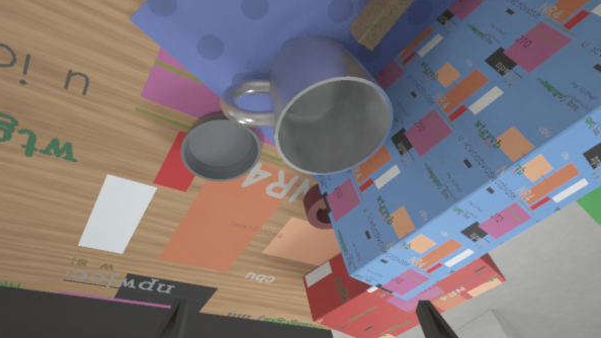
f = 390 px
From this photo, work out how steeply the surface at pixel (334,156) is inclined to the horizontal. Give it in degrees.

87

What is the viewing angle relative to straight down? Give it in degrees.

44

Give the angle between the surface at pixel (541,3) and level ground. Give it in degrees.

90

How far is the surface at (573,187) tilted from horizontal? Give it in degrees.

0

